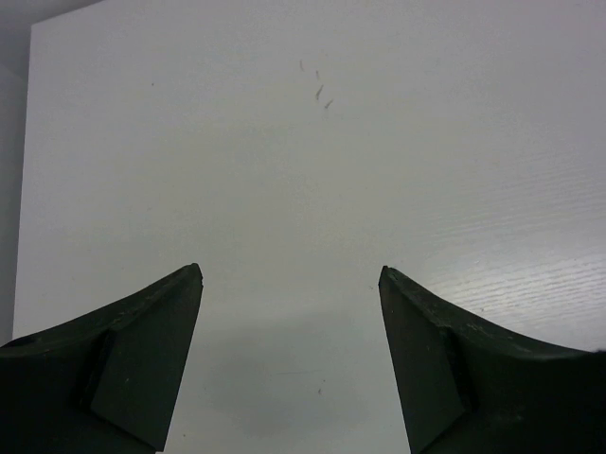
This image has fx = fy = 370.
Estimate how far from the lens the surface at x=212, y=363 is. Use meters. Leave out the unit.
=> 0.323
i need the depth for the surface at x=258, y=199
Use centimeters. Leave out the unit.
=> 35.3
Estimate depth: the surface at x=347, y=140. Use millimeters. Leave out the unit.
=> 349
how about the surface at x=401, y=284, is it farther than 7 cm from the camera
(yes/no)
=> Yes.
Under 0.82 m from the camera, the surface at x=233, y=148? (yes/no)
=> Yes.
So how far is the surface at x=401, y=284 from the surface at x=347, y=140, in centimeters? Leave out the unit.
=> 24.9
